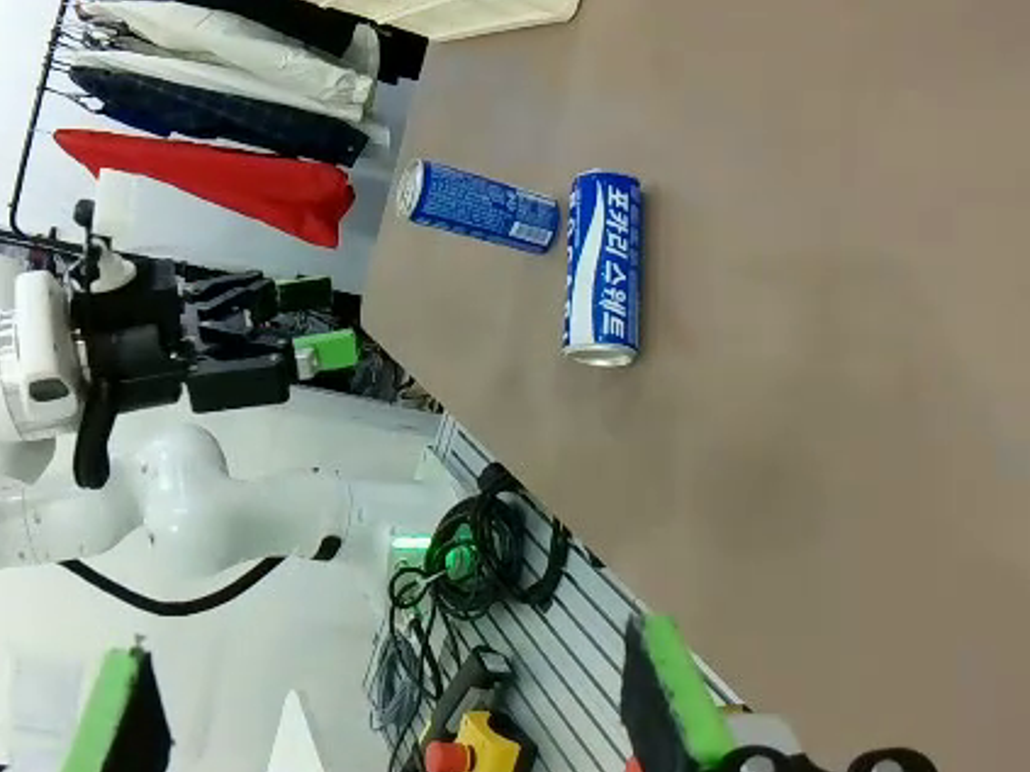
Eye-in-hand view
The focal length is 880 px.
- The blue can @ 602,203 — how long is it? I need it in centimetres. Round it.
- Maybe 14 cm.
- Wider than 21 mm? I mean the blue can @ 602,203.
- yes
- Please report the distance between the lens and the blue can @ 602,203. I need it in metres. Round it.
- Its depth is about 0.59 m.
